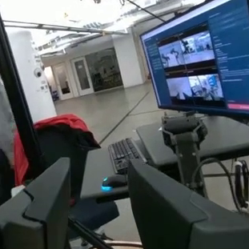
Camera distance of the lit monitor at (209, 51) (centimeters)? It's about 103.0 centimeters away.
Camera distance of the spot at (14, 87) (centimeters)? It's about 59.3 centimeters away.
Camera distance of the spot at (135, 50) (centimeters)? It's about 608.1 centimeters away.
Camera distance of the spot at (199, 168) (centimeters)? It's about 52.9 centimeters away.
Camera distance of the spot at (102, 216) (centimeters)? It's about 155.9 centimeters away.
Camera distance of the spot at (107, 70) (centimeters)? It's about 600.7 centimeters away.
